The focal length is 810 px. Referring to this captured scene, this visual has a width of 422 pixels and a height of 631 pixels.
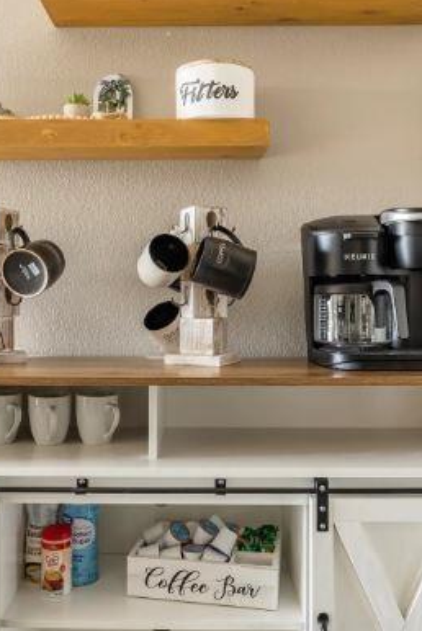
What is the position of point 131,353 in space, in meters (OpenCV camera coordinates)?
(-0.22, 0.11, 2.26)

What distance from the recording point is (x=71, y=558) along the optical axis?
1.91 meters

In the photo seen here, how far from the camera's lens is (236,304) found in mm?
2265

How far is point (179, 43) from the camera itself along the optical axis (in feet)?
7.33

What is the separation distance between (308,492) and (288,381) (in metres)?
0.25

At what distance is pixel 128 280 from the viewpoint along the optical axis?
225 cm

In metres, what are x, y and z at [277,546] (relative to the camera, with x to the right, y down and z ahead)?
(0.15, 0.54, 1.89)

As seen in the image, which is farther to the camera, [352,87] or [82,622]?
[352,87]

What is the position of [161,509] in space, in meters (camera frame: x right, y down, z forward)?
(-0.14, 0.52, 2.21)

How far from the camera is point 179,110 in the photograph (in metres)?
2.03

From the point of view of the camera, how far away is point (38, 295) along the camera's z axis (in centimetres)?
211

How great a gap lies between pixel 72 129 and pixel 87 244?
0.36 metres

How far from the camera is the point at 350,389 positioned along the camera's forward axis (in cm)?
224

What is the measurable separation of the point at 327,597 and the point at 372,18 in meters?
1.48

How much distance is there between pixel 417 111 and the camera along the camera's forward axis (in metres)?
2.26

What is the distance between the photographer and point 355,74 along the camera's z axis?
225cm

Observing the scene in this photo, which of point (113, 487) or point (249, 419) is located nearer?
point (113, 487)

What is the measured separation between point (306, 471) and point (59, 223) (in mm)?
998

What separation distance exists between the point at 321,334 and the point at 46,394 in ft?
2.31

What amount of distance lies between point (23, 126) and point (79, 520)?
98 cm

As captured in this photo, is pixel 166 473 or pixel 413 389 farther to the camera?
pixel 413 389
